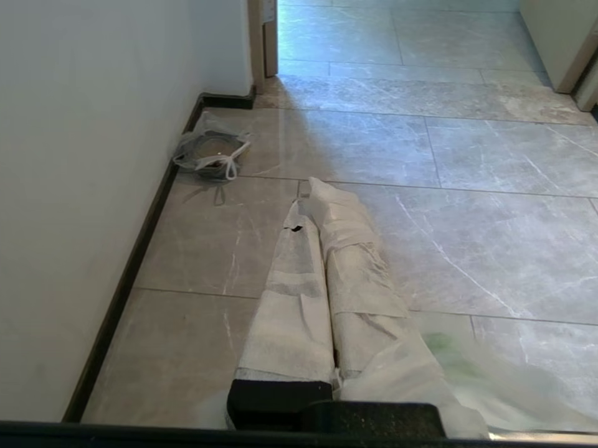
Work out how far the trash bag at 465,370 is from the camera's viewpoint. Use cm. 81.0 cm
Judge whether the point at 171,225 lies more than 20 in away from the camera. Yes
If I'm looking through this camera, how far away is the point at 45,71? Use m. 0.588 m
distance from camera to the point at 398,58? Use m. 1.717 m
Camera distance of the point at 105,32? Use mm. 751 mm
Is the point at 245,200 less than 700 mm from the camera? No
